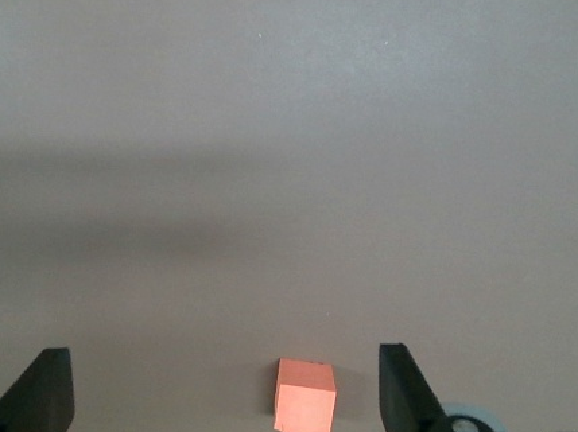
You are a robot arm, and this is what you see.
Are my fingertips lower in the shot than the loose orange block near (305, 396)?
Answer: no
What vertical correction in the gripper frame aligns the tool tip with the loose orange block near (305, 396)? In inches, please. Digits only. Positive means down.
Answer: 9.5
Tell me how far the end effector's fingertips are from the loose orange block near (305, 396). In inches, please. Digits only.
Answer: 17.7
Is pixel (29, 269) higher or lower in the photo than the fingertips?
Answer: higher
